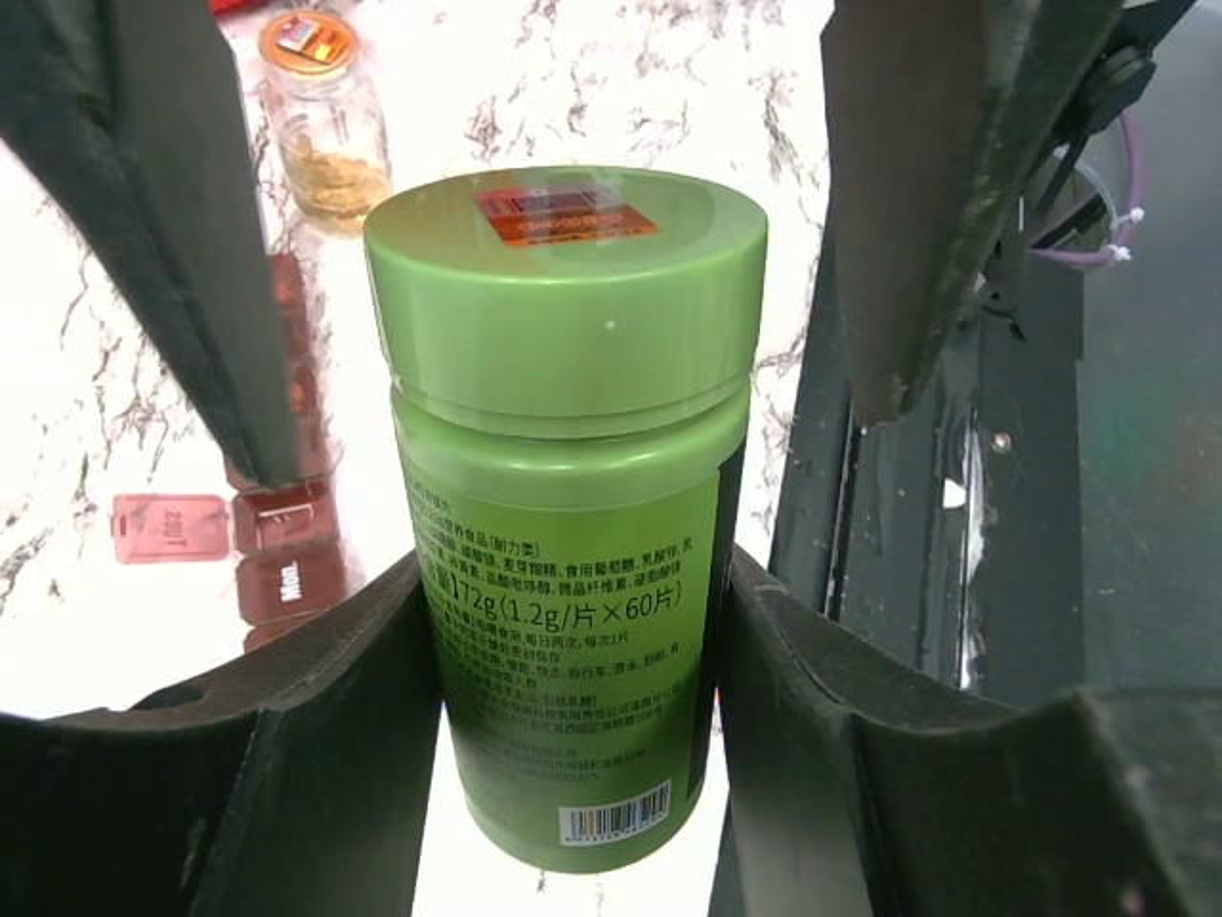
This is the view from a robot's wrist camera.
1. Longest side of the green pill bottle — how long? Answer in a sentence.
The span of the green pill bottle along its longest direction is 0.115 m.
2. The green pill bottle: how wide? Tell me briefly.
The green pill bottle is approximately 0.044 m in width.
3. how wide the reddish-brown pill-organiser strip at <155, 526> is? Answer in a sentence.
The real-world width of the reddish-brown pill-organiser strip at <155, 526> is close to 0.026 m.
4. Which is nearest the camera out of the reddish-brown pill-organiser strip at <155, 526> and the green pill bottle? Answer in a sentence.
Of the reddish-brown pill-organiser strip at <155, 526> and the green pill bottle, the camera is closer to the green pill bottle.
